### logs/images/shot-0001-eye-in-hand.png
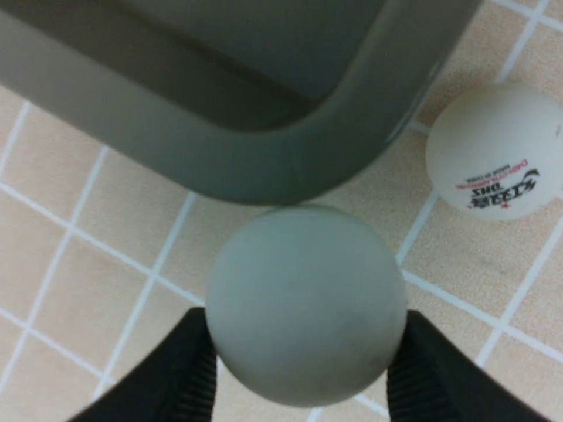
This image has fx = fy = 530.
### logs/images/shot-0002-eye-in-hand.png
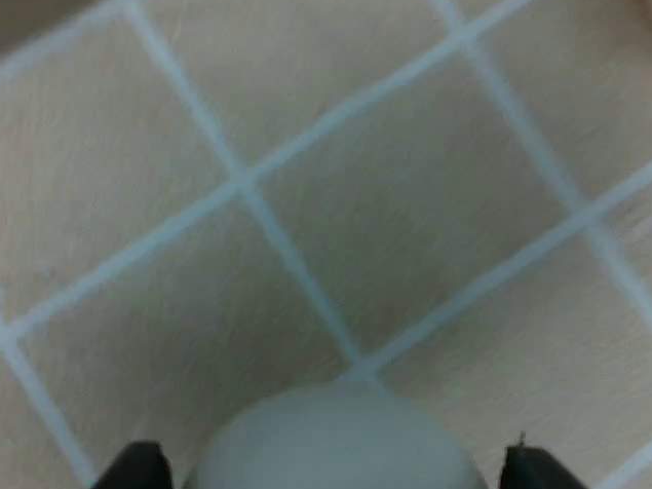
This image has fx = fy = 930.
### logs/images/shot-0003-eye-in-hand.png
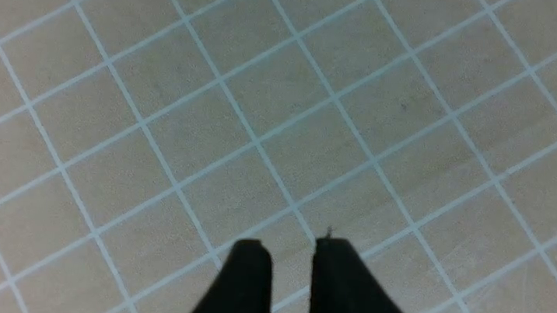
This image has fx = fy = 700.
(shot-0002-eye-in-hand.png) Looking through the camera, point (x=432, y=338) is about 16 centimeters away.
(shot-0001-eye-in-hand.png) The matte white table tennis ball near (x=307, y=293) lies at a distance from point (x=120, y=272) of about 13 centimeters.
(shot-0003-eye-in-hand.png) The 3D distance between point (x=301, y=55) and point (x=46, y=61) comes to 14 centimeters.
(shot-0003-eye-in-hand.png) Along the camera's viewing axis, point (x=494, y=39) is 37 centimeters out.
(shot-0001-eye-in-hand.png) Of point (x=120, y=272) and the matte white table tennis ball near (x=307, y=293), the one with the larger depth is point (x=120, y=272).
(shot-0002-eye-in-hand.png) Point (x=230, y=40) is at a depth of 17 centimeters.
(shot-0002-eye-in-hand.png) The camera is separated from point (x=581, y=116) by 17 centimeters.
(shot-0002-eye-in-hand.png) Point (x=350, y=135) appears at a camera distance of 17 centimeters.
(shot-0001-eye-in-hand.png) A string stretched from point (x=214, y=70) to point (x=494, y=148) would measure 9 centimeters.
